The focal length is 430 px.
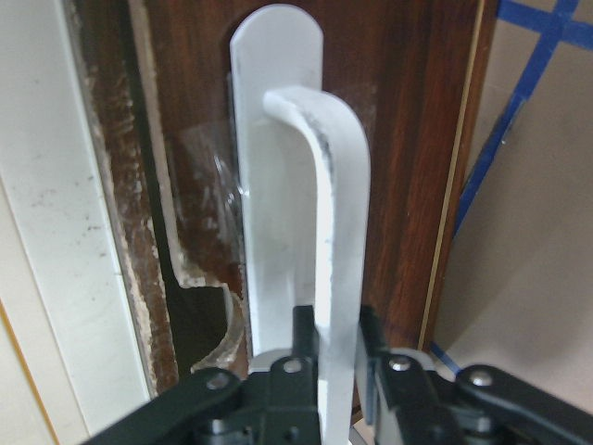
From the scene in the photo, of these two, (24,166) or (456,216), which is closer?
(24,166)

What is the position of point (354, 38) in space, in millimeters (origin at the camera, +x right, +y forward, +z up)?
(21, 175, 74)

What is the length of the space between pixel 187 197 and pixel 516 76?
0.19 meters

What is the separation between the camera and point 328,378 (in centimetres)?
14.1

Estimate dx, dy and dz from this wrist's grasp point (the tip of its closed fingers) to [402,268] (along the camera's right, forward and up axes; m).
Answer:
(0.050, 0.111, 0.009)

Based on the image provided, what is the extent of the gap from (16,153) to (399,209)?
18.2 cm

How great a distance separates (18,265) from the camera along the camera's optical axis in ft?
0.46

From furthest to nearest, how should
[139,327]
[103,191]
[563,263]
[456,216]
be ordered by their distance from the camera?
[456,216], [563,263], [139,327], [103,191]

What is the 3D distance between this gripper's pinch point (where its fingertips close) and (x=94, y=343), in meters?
0.09

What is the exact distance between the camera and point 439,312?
0.32 meters

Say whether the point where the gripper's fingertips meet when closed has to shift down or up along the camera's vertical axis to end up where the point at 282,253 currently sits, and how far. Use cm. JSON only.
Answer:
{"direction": "up", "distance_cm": 2.8}

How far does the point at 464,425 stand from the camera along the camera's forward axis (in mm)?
79

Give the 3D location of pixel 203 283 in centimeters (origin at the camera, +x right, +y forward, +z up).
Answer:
(-3.2, 13.9, -2.0)

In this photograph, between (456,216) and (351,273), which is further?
(456,216)

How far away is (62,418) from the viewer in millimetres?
172

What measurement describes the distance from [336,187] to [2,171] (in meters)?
0.10

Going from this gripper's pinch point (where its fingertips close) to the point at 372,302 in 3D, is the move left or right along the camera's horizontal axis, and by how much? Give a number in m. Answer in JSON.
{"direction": "right", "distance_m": 0.031}

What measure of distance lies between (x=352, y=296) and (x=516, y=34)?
177 mm

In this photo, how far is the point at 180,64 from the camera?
115 millimetres

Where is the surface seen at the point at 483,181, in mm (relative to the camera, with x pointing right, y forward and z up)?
(108, 260, 24)

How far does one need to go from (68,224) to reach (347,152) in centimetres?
9.8

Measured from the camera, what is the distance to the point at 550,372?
0.858ft

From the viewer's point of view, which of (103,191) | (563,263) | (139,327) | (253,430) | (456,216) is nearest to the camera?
(253,430)

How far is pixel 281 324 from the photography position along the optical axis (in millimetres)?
158

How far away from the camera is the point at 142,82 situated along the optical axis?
12.9 centimetres

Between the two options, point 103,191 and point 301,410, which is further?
point 103,191
